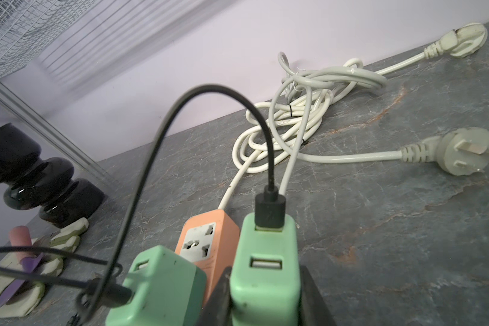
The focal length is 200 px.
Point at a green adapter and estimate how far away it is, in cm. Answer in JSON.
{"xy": [265, 275], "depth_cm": 7.1}
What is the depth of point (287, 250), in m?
0.08
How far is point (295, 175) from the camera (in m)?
0.23
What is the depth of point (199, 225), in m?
0.20
